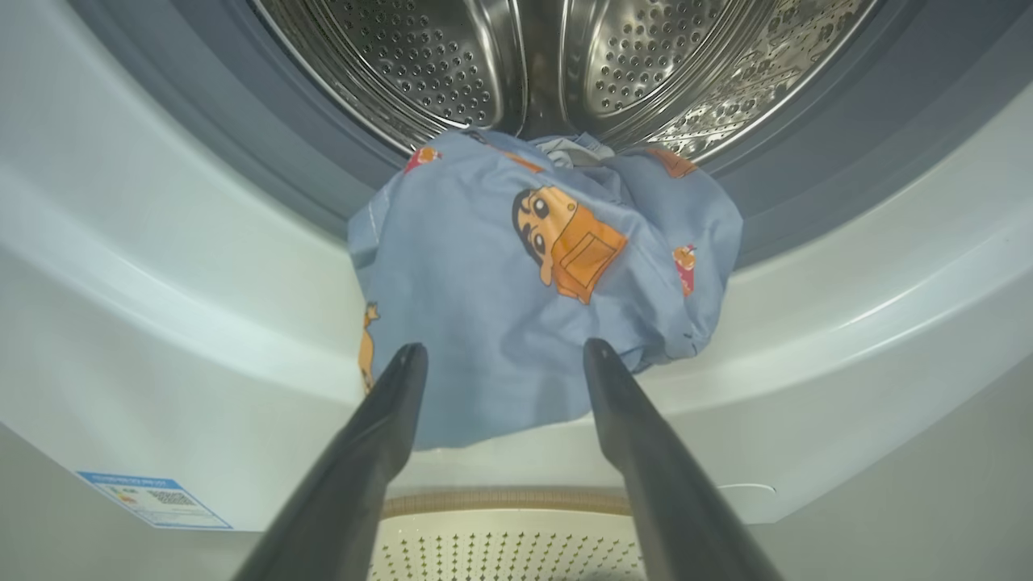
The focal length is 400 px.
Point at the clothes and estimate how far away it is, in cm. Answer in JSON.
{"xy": [533, 290], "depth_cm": 13.1}
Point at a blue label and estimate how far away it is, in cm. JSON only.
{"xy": [154, 499], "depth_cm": 28.8}
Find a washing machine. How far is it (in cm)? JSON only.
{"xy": [807, 340], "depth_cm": 20.2}
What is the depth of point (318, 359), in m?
0.20
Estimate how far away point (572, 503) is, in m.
0.27
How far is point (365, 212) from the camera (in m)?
0.15
